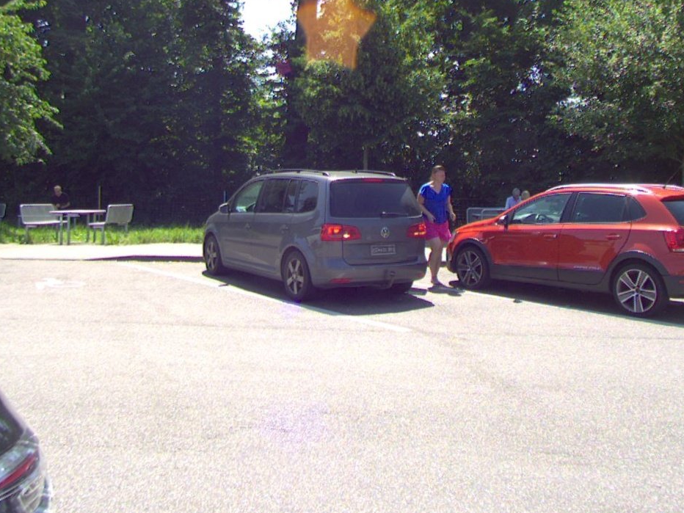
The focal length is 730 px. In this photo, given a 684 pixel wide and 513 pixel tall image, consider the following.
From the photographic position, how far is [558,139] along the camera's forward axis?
2386 centimetres

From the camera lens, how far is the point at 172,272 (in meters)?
11.4

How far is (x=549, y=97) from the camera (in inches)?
960

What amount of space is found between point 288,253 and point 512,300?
2.87 metres

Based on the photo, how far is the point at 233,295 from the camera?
935 centimetres

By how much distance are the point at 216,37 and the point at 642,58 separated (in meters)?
14.4

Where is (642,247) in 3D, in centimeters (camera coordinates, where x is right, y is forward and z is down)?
(337, 857, -11)

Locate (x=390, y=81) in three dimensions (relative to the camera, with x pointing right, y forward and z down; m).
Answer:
(1.17, 17.97, -4.19)

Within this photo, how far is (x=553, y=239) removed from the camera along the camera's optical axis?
9.50m

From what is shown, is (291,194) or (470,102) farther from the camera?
(470,102)

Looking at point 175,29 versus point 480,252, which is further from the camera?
point 175,29

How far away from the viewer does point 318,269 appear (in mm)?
8899

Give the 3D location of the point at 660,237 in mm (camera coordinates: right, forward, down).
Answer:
(3521, 8467, -225)

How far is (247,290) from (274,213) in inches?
41.7

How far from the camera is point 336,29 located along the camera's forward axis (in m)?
18.3

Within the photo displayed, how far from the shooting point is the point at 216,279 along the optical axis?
35.4 ft

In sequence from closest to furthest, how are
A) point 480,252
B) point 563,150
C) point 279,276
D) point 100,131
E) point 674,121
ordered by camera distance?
point 279,276 < point 480,252 < point 674,121 < point 563,150 < point 100,131

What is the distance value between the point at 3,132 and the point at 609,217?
47.5ft

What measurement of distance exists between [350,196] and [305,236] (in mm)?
839

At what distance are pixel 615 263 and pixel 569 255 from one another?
1.99ft

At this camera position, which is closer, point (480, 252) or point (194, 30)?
point (480, 252)

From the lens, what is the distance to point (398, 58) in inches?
700

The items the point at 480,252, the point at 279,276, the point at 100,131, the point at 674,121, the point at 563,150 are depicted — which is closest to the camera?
the point at 279,276
